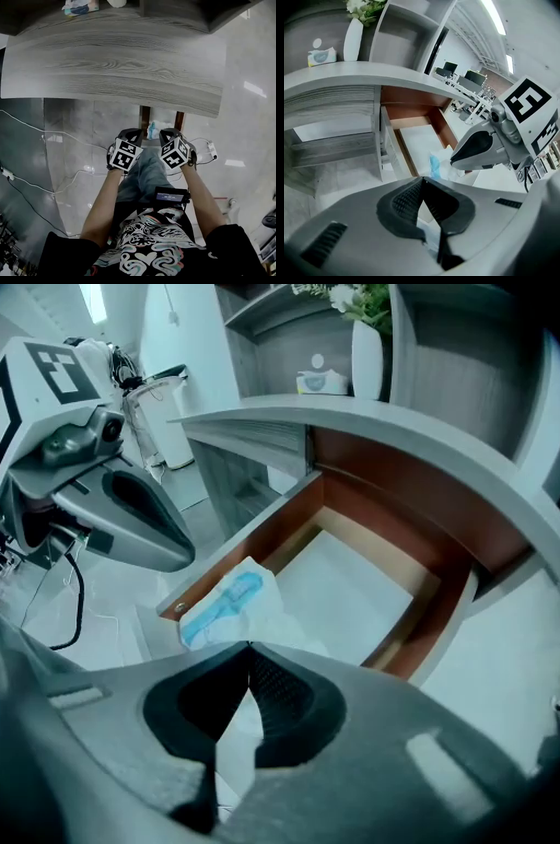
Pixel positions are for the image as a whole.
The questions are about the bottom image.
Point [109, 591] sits 83.8 cm from the camera.
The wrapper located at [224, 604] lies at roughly 12.7 cm from the camera.
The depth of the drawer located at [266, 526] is 16.4 cm.
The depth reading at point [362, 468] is 13.6 cm.
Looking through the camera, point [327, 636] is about 14.2 cm away.
